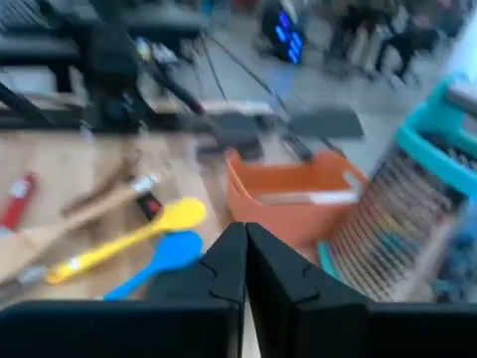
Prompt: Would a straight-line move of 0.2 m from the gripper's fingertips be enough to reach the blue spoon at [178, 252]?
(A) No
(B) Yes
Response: A

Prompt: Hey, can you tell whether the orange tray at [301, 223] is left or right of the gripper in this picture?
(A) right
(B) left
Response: A

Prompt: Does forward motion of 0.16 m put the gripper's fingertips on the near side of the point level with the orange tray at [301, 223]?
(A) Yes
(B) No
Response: A

